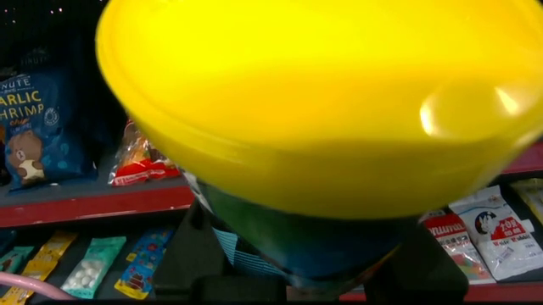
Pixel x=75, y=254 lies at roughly 104 cm from the camera.
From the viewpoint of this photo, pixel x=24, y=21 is 63 cm away.
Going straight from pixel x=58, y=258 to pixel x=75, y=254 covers 7 cm.
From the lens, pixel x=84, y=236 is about 109 cm away.
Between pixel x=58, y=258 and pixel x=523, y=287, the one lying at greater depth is pixel x=58, y=258.
